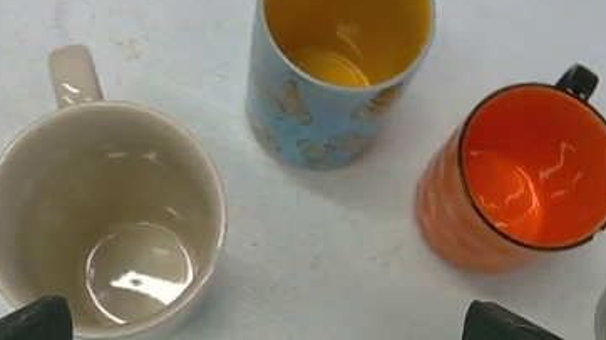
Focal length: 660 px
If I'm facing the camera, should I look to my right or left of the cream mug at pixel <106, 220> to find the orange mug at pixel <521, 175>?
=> left
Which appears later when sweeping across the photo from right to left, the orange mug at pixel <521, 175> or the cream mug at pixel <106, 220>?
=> the cream mug
